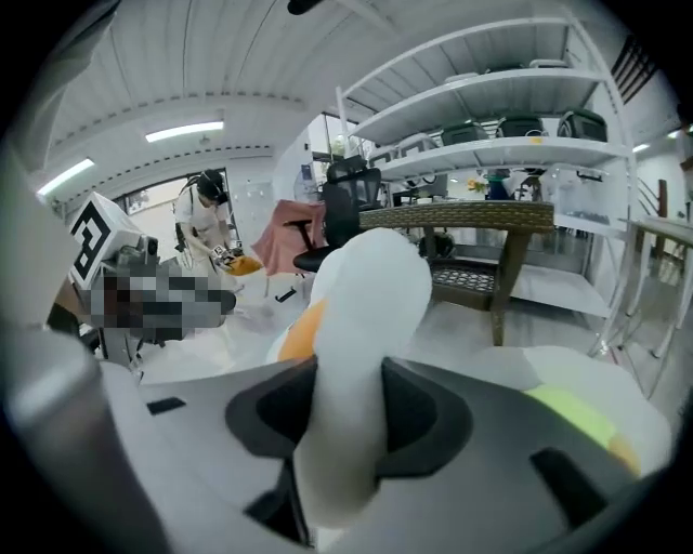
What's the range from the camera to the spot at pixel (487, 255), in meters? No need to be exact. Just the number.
1.26

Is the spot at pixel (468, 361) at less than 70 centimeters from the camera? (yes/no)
yes

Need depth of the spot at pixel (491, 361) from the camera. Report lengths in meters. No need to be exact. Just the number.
0.37

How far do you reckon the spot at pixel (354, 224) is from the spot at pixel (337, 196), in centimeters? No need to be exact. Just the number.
31

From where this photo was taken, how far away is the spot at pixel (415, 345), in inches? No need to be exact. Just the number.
31

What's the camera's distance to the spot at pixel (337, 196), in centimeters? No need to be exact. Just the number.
128

